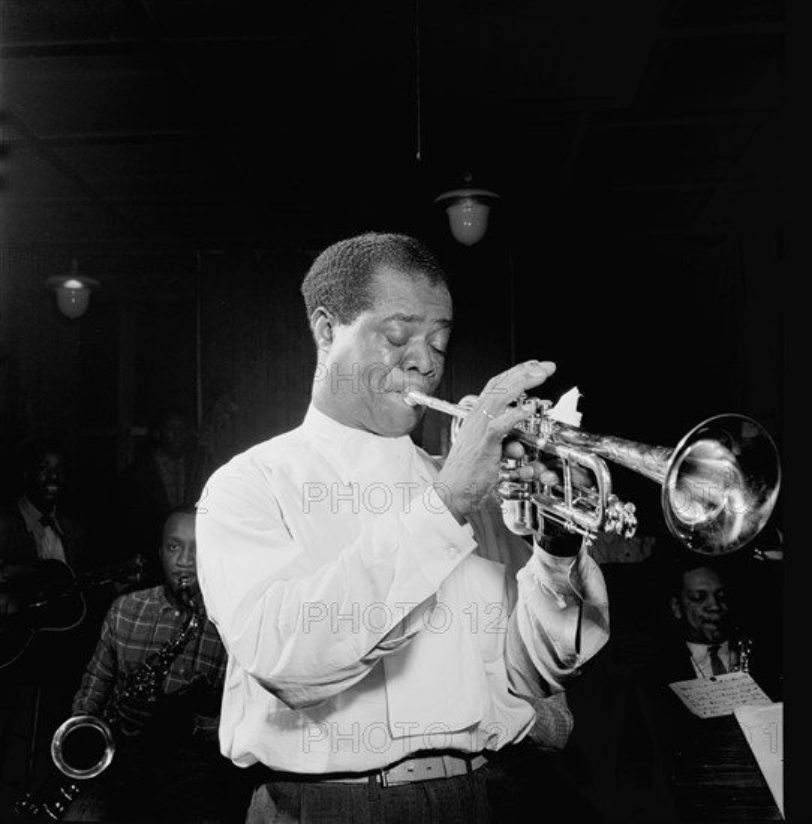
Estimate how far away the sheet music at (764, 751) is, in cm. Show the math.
Opposite edges: (780, 702), (781, 819)
Real size ≈ 34.4 cm
Size in pixels = √((781 - 780)² + (819 - 702)²) = 117 px
Focal length ≈ 850 px
Depth = focal length · real size / size in pixels = 850 · 34.4 / 117 = 249.9 cm
